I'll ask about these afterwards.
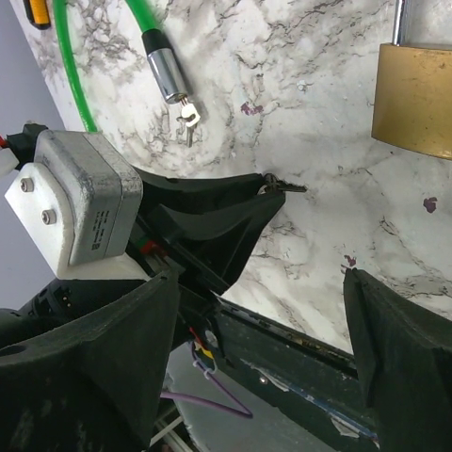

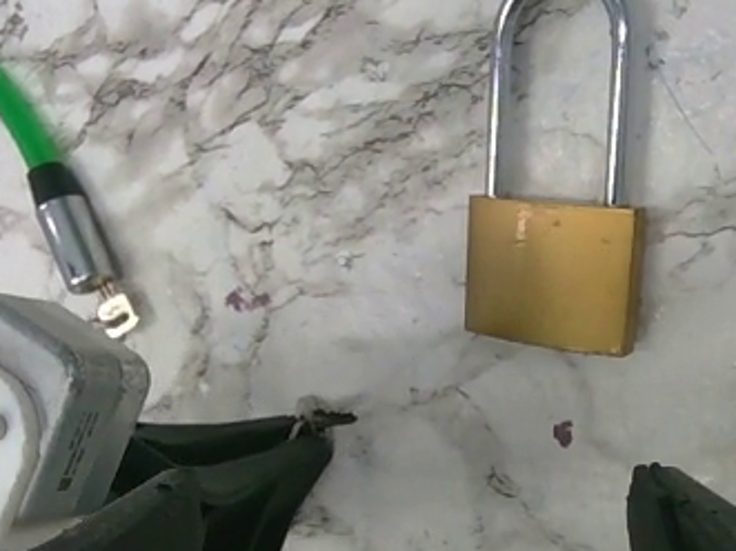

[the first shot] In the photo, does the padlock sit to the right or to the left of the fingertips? right
